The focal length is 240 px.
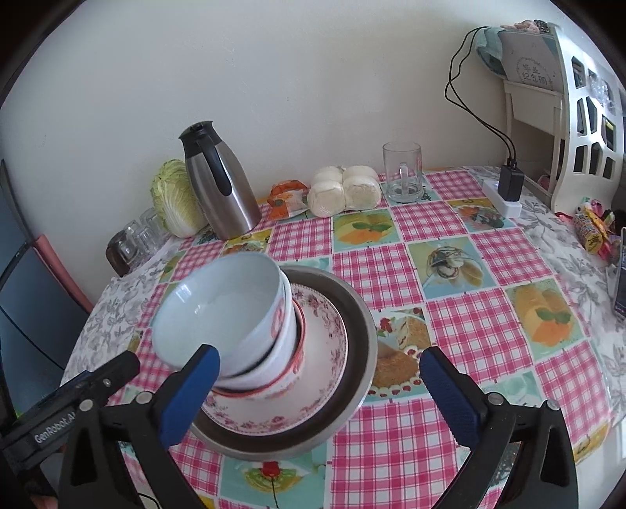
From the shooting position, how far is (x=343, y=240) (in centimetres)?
42.0

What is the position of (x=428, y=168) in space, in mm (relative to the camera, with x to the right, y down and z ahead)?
(324, -312, 597)

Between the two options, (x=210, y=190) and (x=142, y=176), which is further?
(x=142, y=176)

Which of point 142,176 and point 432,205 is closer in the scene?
point 432,205

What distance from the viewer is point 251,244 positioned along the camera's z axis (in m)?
0.491

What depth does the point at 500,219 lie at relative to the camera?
1.177 feet

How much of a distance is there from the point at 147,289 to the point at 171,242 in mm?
189

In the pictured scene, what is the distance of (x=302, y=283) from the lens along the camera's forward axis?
294 mm

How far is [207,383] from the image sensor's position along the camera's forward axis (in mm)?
90

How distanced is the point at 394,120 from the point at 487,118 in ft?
0.985

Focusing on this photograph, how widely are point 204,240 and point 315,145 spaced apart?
383mm

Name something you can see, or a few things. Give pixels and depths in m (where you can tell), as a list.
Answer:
- nested bowls [219,309]: 0.196 m
- floral plate [325,360]: 0.239 m
- glass mug [403,172]
- metal basin [362,333]: 0.224 m

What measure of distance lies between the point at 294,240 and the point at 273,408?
1.039 feet

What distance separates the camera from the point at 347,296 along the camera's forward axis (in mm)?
258

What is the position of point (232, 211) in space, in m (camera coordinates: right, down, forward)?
(-0.187, -0.143, 0.496)

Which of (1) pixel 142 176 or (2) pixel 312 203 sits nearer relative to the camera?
(2) pixel 312 203

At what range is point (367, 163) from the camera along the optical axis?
606 mm

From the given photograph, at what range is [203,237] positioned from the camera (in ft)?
1.911
